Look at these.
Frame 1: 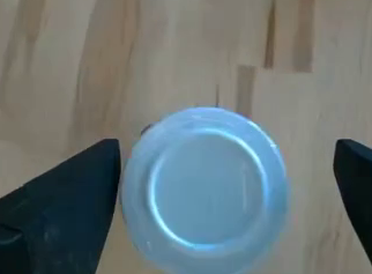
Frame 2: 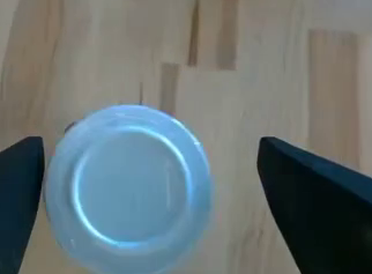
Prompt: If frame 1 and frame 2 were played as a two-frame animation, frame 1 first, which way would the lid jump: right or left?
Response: Left

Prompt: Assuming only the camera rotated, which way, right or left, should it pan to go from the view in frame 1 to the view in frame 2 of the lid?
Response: Right

